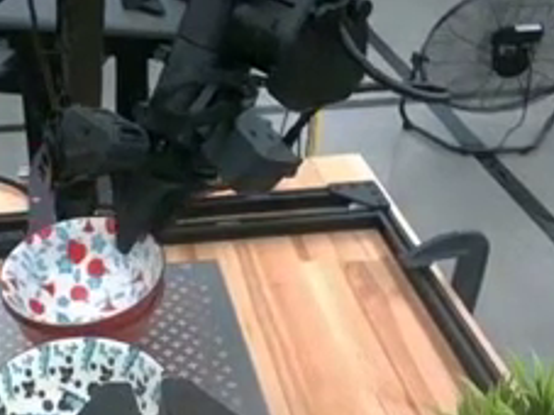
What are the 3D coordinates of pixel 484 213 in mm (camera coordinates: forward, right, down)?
(2704, 615, 28)

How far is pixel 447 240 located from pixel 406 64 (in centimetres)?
280.0

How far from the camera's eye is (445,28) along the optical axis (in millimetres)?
2886

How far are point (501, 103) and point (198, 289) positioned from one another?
99.14 inches

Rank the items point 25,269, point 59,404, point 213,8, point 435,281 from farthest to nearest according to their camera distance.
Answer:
point 435,281
point 25,269
point 213,8
point 59,404

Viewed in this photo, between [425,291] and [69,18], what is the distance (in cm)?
47.7

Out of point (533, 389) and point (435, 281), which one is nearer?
point (533, 389)

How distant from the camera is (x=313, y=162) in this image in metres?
1.139

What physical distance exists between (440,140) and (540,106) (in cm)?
51.9

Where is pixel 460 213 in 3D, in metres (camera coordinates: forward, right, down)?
(2.695, 0.543, 0.027)

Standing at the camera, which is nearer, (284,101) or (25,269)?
(284,101)

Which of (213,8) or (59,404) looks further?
(213,8)

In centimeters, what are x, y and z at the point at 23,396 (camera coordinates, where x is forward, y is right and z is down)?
(45.5, -15.2, 11.4)

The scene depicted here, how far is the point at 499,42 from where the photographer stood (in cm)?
287.9

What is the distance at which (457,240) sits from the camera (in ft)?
3.099

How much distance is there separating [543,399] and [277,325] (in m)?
0.309

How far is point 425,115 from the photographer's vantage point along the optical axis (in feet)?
10.666

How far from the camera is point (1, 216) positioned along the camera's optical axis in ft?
3.091

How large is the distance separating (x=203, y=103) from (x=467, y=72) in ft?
8.356

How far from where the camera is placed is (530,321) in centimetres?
227.4

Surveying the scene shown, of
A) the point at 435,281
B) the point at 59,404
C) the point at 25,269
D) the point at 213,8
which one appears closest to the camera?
the point at 59,404

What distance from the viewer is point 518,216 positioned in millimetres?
2703

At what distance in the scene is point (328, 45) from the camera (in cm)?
49.6
